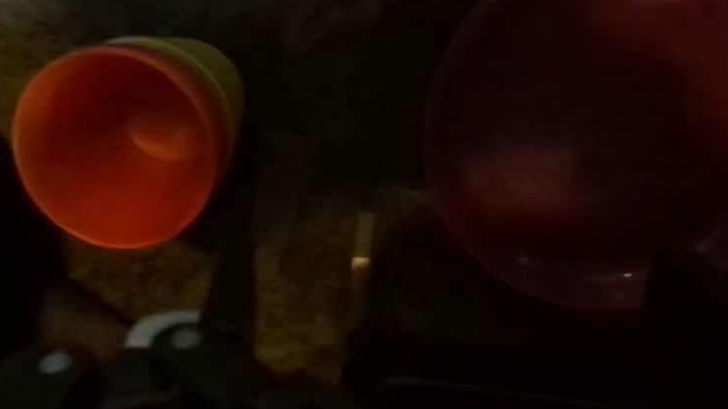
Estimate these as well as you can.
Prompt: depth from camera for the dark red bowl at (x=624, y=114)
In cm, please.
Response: It's roughly 38.0 cm from the lens.

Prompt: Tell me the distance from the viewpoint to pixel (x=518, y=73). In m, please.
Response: The camera is 0.372 m from pixel (x=518, y=73).

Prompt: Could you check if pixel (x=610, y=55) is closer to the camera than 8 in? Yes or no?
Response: No

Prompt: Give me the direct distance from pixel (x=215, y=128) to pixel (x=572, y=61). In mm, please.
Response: roughly 193 mm

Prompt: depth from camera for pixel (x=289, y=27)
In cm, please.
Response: Roughly 37.0 cm.

